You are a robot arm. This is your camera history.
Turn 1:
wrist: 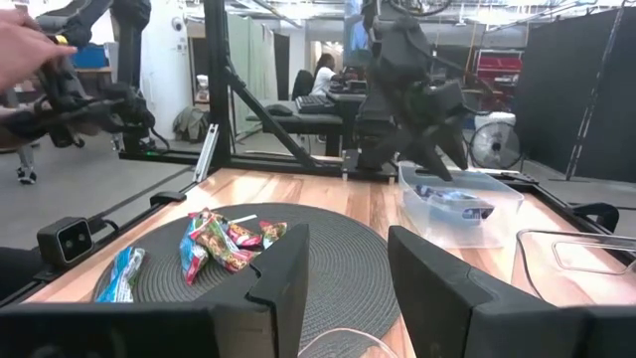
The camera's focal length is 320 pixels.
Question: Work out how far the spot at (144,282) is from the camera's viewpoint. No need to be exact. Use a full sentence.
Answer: The spot at (144,282) is at a depth of 15 in.

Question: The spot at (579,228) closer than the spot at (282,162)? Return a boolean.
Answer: True

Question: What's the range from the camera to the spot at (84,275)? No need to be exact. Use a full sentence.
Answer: The photo places the spot at (84,275) at a depth of 15 in.

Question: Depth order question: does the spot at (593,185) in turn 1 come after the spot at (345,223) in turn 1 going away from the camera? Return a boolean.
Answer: True

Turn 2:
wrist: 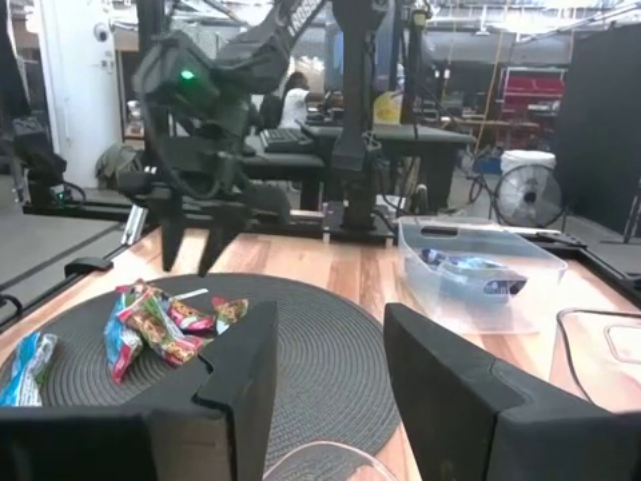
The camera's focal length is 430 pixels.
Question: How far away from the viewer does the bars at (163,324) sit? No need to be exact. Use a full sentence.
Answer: The estimated depth of the bars at (163,324) from the camera is 17 in.

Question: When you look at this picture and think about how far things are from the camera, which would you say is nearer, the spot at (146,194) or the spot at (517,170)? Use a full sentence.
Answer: Of the spot at (146,194) and the spot at (517,170), the camera is closer to the spot at (146,194).

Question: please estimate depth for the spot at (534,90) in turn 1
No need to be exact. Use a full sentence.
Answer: The spot at (534,90) in turn 1 is at a depth of 141 in.

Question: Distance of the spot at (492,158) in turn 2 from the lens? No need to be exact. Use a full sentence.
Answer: The spot at (492,158) in turn 2 has a depth from the camera of 154 in.

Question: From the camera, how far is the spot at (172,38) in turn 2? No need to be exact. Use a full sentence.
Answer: From where the picture was taken, the spot at (172,38) in turn 2 is about 16 in away.

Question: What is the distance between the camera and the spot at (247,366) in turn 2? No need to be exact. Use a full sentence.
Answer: As far as I can tell, the spot at (247,366) in turn 2 is 3 in from the camera.

